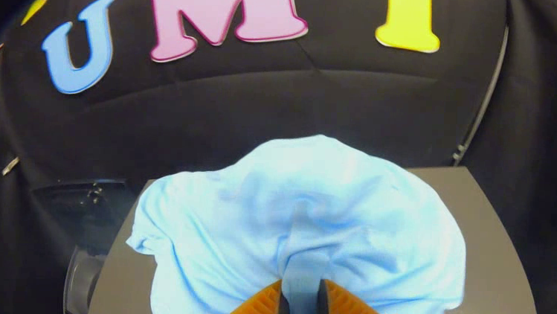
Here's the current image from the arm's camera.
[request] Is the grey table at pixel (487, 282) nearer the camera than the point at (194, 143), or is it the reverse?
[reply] the grey table at pixel (487, 282)
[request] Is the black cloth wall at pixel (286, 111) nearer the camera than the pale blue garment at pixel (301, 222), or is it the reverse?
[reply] the pale blue garment
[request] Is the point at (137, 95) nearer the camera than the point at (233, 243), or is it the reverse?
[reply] the point at (233, 243)
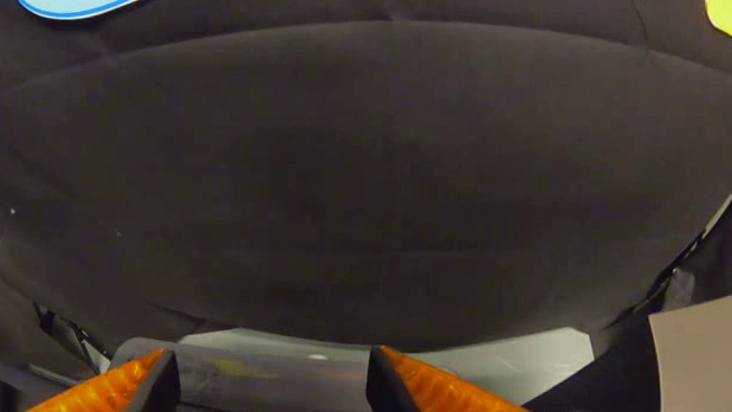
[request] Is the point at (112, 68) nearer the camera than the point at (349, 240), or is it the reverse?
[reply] the point at (112, 68)
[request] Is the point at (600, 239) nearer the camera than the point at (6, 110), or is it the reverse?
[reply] the point at (6, 110)
